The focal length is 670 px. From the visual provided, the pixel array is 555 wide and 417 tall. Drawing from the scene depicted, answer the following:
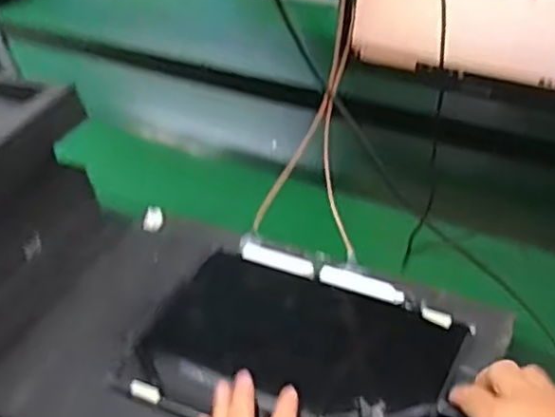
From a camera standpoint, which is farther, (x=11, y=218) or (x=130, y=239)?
(x=130, y=239)

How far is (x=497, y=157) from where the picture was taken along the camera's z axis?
0.830 metres

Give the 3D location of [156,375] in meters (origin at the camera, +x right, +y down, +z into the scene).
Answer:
(-0.097, 0.136, 0.540)

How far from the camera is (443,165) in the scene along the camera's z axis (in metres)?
0.861

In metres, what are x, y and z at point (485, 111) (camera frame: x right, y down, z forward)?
(0.253, -0.114, 0.815)

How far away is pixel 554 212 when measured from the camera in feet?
2.642

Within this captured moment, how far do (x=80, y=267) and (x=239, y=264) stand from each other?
0.510ft

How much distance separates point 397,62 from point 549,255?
331mm

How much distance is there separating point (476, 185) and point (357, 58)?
0.222m

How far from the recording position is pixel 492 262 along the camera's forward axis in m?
0.632

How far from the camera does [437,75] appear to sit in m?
0.826

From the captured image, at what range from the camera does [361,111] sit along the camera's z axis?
90.0 centimetres

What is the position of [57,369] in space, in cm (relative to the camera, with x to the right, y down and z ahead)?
(-18.1, 13.5, 56.3)

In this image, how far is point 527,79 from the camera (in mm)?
769

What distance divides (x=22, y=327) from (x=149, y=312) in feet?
0.382

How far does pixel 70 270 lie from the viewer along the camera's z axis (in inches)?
25.71

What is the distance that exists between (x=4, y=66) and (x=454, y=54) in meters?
0.480

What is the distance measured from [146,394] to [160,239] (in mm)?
193

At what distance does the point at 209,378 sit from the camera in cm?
52.7
